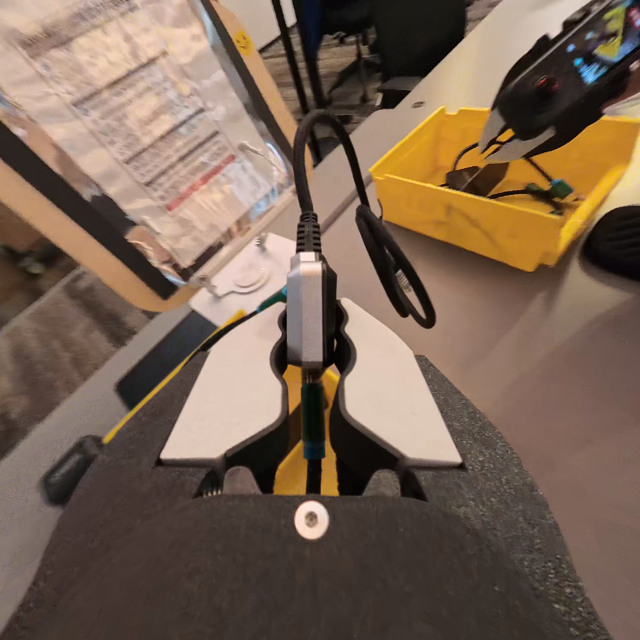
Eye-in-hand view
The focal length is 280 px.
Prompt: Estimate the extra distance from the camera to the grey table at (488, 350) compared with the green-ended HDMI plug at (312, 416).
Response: about 24.5 cm

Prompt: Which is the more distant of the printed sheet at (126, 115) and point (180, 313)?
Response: point (180, 313)

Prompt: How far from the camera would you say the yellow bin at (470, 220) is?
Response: about 40.9 cm

